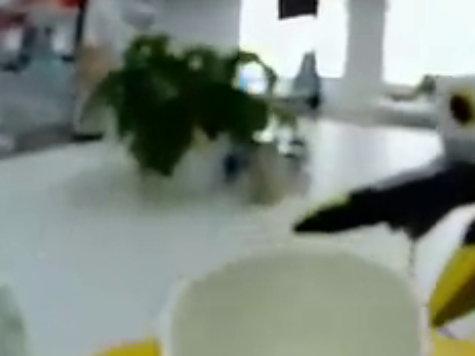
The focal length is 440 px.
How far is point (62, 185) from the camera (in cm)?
84.2
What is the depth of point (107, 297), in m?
0.433
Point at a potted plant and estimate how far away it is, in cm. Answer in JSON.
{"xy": [179, 101], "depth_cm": 71.4}
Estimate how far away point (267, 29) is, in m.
6.128
